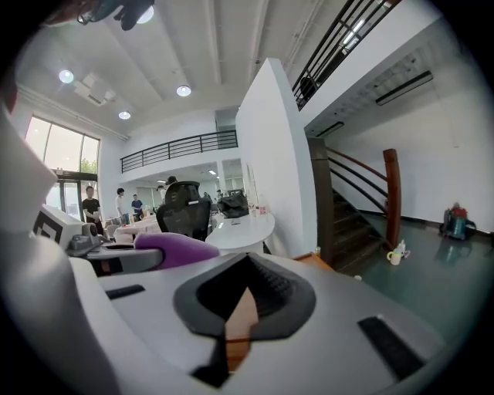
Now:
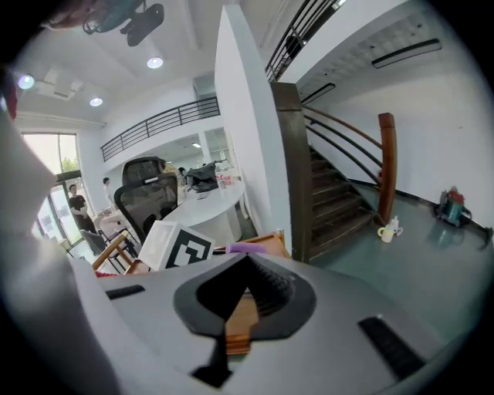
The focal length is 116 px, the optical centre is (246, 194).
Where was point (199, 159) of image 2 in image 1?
[212, 185]
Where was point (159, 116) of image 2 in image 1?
[181, 141]
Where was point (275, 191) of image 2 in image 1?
[307, 219]
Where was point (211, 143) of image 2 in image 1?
[226, 171]
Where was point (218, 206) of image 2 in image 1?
[259, 230]
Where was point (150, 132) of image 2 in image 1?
[172, 154]
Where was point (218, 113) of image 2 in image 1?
[236, 145]
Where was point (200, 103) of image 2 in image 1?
[220, 135]
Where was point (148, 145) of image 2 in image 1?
[168, 166]
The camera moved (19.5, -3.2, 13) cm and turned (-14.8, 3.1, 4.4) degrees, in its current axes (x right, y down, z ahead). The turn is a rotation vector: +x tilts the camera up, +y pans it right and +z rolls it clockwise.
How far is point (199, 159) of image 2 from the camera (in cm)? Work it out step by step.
Same point in image 1: (212, 185)
Lens distortion: small
Corrected for the turn = (212, 185) rotated by (14.8, -3.1, -4.4) degrees = (201, 156)
Shift in y = 156 - 159 = -3 px, too small to triangulate
Depth by eye: about 446.9 cm
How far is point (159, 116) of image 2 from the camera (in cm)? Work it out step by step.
Same point in image 1: (181, 141)
Lens distortion: too large to triangulate
Depth by eye: about 344.5 cm
